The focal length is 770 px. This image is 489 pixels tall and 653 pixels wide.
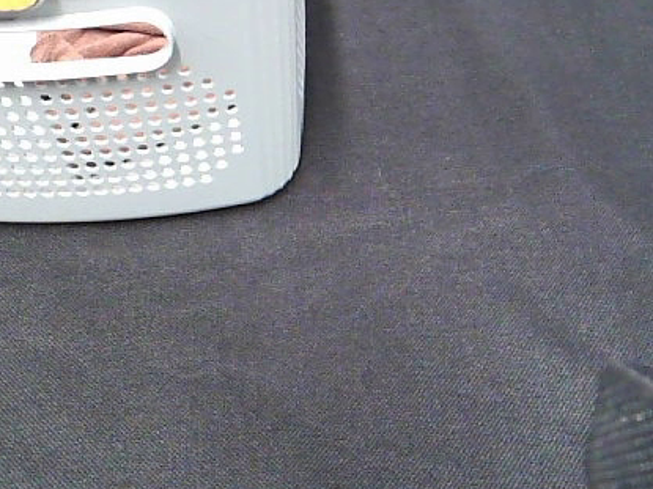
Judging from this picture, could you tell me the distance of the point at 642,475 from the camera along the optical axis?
0.11 meters

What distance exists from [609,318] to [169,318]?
0.23m

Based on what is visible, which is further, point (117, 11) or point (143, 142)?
point (143, 142)

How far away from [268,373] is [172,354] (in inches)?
2.11

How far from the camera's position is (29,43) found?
0.53 m

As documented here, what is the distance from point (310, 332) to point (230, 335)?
0.04 meters

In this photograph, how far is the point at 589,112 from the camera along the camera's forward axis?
0.51 metres

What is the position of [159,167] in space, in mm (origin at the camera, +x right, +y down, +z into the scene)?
(-93, -43, 429)

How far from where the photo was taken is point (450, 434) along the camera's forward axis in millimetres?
380

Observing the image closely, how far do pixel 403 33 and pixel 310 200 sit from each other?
17.6cm

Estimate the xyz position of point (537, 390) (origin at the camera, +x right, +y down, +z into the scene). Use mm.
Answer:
(103, 72, 393)

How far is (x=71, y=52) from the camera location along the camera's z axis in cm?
47.9

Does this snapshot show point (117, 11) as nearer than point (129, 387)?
Yes

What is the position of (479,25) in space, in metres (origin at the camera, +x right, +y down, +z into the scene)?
(0.112, -0.162, 0.576)

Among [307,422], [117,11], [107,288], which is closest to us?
[117,11]

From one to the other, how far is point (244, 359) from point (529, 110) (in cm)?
25.4

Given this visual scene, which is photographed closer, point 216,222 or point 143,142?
point 143,142

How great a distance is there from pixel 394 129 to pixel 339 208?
76mm

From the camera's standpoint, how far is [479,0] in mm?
596

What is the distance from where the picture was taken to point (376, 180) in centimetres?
48.4

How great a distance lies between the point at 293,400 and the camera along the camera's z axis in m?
0.39

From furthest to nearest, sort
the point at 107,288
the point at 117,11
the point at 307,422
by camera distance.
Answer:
1. the point at 107,288
2. the point at 307,422
3. the point at 117,11

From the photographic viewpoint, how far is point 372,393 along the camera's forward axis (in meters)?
0.39
